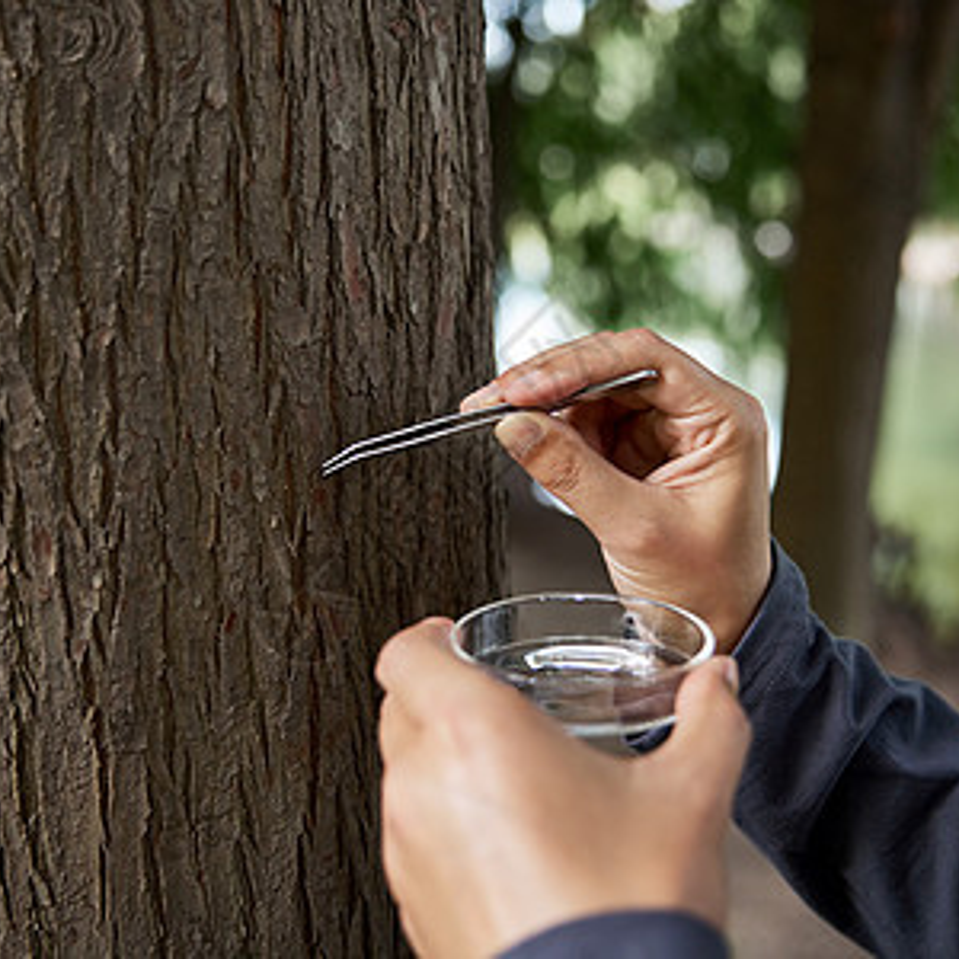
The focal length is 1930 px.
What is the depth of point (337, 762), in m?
0.66
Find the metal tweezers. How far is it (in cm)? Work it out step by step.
Pixel: (471, 423)
Opposite edges: (324, 465), (656, 375)
Span in pixels = √((656 - 324)² + (465 - 375)²) = 344 px
Real span ≈ 11.5 cm
Depth = focal length × real span / span in pixels = 1930 × 11.5 / 344 = 64.5 cm
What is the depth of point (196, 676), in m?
0.62
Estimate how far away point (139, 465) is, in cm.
60.4
